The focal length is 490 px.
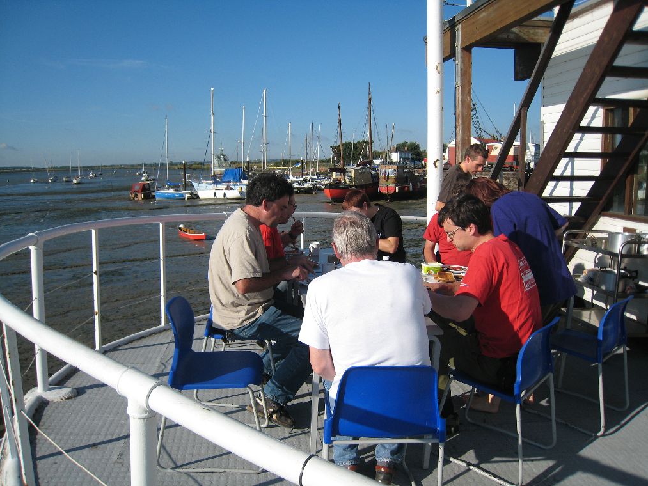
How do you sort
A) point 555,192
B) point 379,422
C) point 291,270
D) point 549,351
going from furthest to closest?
1. point 555,192
2. point 291,270
3. point 549,351
4. point 379,422

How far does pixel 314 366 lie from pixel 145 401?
117cm

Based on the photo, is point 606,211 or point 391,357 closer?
point 391,357

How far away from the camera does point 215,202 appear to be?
154 feet

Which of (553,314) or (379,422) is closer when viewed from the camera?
(379,422)

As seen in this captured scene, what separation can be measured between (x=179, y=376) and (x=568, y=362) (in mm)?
3033

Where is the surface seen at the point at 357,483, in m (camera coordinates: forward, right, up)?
(0.77, 0.05, -0.38)

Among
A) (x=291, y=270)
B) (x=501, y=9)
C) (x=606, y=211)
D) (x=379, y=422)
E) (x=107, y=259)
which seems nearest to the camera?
(x=379, y=422)

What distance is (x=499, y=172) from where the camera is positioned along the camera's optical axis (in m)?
5.57

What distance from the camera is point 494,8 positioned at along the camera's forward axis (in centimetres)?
457

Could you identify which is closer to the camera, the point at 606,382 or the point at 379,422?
the point at 379,422

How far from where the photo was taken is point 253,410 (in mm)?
2607

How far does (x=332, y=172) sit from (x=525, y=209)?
1950 inches

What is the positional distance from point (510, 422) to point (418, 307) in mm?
1441

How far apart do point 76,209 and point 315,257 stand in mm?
43950

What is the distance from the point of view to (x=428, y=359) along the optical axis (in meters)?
2.07

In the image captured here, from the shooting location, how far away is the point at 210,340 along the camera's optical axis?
4.17 metres

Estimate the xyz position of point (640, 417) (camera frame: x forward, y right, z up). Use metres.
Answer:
(2.99, 1.94, -1.07)

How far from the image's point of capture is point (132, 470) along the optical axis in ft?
3.52

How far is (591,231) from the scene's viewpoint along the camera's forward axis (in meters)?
4.44

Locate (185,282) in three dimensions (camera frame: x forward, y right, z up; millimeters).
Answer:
(14176, -4043, -1164)

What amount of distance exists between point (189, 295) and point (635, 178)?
1055 centimetres

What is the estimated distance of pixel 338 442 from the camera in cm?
201
